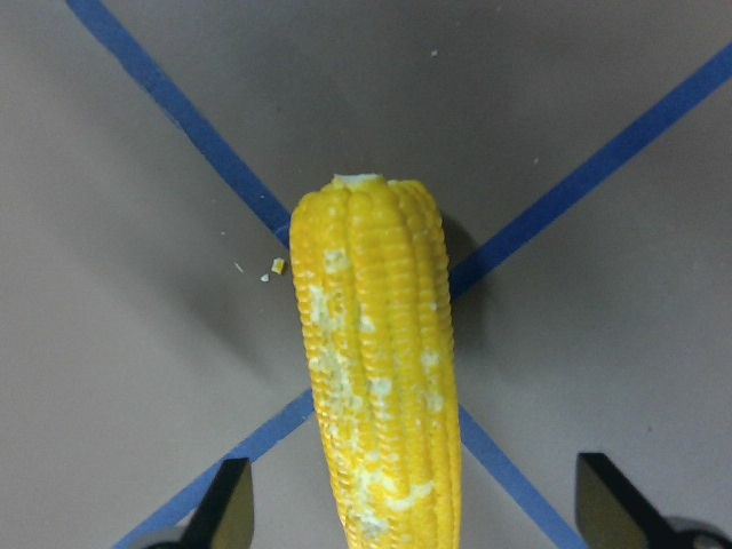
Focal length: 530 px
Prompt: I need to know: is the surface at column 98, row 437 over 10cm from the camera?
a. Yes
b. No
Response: a. Yes

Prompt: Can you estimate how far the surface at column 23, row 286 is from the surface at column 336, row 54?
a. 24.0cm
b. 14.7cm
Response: b. 14.7cm

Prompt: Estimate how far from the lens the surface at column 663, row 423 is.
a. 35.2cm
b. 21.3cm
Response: b. 21.3cm

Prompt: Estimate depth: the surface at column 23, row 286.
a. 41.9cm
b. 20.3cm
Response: b. 20.3cm

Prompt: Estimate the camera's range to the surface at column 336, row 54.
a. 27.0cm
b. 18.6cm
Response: b. 18.6cm

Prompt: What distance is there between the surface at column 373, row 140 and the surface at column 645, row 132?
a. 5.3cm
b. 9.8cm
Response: b. 9.8cm

